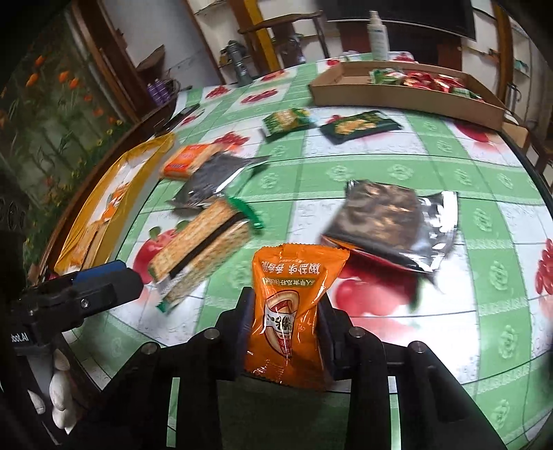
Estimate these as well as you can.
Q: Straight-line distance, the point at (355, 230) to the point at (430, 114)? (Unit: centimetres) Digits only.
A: 25.6
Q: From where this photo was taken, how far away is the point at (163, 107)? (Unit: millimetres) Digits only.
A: 1170
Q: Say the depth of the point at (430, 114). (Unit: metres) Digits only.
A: 0.209
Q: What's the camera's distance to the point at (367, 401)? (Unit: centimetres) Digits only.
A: 4.4
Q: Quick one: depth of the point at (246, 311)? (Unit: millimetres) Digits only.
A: 94
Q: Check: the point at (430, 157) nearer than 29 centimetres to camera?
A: Yes
